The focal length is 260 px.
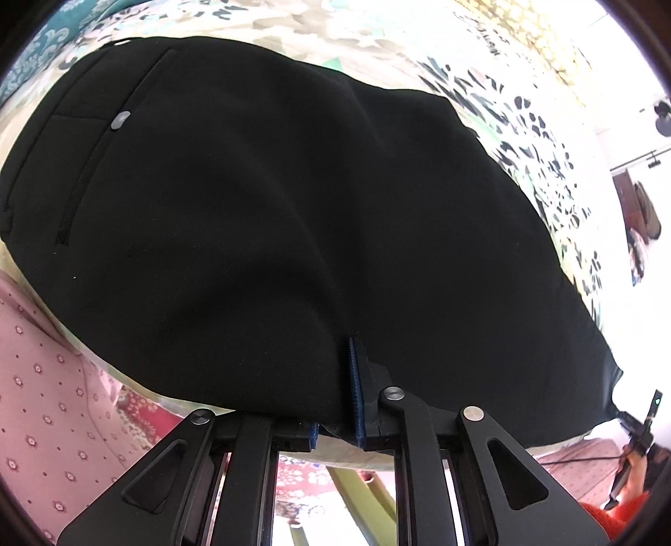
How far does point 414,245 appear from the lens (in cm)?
13.8

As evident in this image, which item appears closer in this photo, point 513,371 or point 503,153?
point 513,371

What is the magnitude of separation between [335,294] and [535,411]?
205mm

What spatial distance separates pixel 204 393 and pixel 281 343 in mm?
35

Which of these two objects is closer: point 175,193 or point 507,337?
point 175,193

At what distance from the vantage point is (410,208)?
14.1 centimetres

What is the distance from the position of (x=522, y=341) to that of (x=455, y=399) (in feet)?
0.254

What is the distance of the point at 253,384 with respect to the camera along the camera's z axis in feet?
0.247

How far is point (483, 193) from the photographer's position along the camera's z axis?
0.526 feet

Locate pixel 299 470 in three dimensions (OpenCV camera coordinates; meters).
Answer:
(-0.082, 0.479, 0.512)

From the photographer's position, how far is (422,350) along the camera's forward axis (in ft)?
0.432

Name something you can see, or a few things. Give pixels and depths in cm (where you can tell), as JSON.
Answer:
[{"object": "bed", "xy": [524, 109], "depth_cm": 30.6}, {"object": "small grey button", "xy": [120, 118]}, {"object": "black pants", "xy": [292, 218], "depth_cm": 10.7}, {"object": "pink dotted fabric", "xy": [46, 400]}]

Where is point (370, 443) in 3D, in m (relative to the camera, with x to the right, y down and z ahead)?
(0.011, 0.046, 0.061)

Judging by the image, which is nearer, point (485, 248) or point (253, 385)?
point (253, 385)

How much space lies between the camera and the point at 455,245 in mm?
148

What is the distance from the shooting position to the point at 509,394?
0.473 ft

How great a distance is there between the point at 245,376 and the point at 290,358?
1.7 cm

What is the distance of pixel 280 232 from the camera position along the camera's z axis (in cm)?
10.2
